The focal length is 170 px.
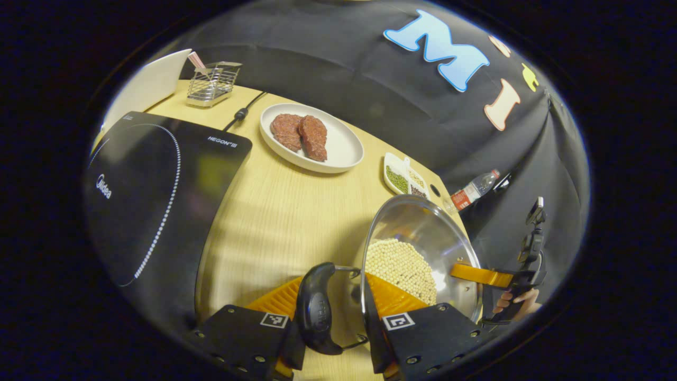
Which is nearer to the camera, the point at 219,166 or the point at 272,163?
the point at 219,166

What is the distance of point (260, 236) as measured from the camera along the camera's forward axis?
0.479 feet

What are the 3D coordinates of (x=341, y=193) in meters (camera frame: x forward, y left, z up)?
(0.248, -0.006, 0.000)

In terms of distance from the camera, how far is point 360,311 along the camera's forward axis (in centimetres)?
7.6

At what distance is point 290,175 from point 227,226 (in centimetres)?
11.3

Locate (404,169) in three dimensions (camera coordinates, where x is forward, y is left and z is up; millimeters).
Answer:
(413, -174, 73)

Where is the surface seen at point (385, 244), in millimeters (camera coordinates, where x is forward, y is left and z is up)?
(213, -65, -77)

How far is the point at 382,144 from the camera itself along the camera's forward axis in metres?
0.497

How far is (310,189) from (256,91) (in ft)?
1.273

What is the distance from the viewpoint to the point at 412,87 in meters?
0.393

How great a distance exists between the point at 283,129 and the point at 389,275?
28.4 cm

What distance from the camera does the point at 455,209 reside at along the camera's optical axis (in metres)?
0.454

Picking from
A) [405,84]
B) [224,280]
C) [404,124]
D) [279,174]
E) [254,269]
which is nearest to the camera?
[224,280]

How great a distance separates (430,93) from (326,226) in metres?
0.567

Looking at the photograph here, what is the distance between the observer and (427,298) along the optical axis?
176 mm

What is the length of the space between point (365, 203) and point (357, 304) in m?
0.189

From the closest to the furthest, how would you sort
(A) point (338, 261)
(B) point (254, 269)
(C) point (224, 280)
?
(C) point (224, 280) < (B) point (254, 269) < (A) point (338, 261)

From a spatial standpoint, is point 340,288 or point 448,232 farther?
point 448,232

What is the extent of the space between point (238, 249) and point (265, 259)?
27 mm

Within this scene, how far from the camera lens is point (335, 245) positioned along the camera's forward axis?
0.185m

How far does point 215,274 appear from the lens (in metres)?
0.098

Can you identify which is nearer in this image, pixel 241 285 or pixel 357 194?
pixel 241 285

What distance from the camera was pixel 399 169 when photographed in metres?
0.396
